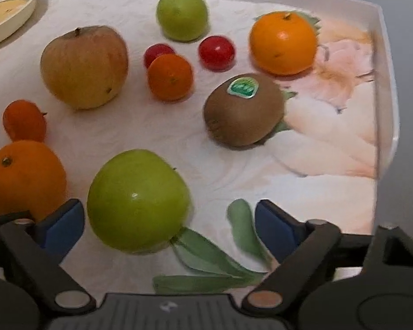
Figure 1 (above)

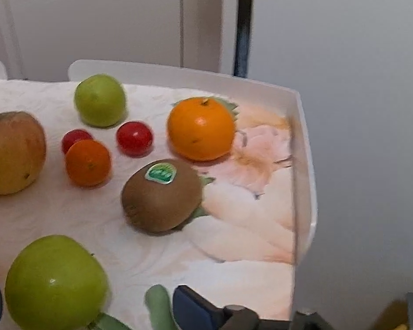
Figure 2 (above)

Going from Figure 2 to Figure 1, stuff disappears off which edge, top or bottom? Top
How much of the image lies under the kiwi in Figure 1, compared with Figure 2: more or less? More
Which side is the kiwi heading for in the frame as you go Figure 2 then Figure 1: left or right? Right
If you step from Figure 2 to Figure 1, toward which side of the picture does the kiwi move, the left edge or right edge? Right edge
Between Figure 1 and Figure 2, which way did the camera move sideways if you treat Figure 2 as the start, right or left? Left
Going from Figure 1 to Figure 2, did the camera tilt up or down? Up
